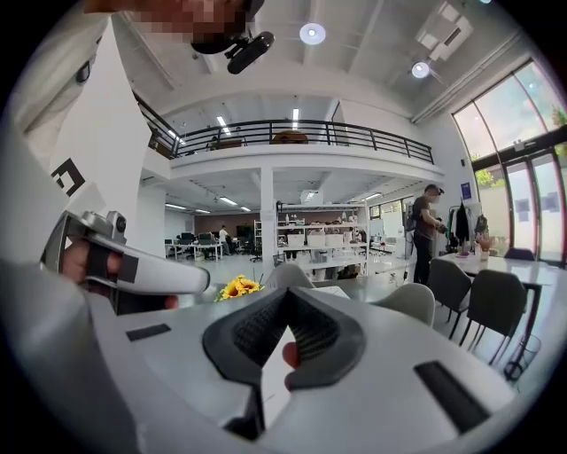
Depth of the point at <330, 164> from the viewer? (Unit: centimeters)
The depth is 258.8 centimeters.
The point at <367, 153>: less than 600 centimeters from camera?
Yes.
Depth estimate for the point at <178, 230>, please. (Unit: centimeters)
Maybe 670.8 centimeters.
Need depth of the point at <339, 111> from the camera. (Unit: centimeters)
It's about 329.3 centimeters away.
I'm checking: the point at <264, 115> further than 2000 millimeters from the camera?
Yes.
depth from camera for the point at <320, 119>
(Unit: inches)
The depth is 190.5 inches.
